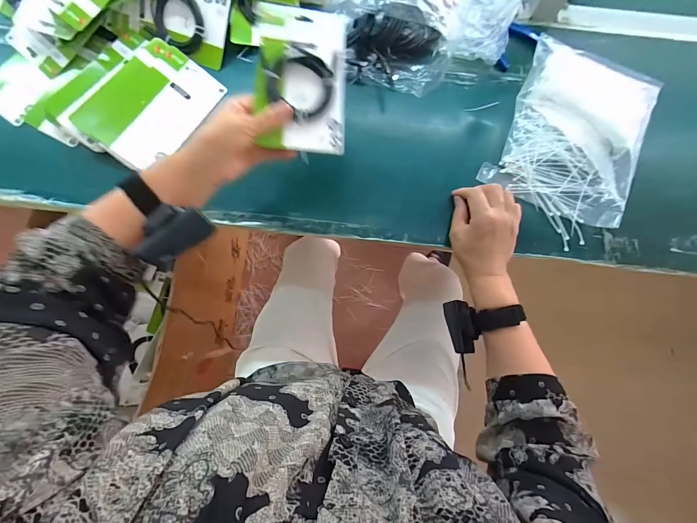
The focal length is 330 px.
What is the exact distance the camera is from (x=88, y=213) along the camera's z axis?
0.307 meters

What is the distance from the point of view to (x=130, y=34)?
1.708ft

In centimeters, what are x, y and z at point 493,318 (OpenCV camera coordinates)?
(18.7, 7.3, 41.8)

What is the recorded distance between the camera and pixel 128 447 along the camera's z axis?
195 mm

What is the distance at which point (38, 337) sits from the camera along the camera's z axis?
25.4cm

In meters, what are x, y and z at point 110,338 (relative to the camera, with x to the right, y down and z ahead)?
(-0.237, 0.077, 0.325)

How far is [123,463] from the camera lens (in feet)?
0.601

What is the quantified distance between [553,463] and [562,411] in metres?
0.060

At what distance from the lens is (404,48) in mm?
516

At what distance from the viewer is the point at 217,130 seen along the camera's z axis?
0.336 m

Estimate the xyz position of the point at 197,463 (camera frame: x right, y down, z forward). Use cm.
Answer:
(-8.9, 11.9, 19.3)

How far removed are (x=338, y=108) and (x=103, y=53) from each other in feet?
1.462

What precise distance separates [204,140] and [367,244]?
1083mm

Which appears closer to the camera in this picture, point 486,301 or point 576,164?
point 486,301

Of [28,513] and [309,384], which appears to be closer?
[28,513]

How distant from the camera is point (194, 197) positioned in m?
0.345

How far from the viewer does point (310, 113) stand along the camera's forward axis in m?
0.376

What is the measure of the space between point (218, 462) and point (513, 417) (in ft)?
1.004

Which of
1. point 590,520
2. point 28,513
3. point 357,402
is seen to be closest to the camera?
point 28,513

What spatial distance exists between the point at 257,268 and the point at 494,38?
0.974 metres

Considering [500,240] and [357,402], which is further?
[500,240]

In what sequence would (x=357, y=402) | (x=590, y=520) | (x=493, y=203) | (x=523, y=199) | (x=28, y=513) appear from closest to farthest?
(x=28, y=513)
(x=590, y=520)
(x=357, y=402)
(x=493, y=203)
(x=523, y=199)

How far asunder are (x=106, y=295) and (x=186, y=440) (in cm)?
18.9
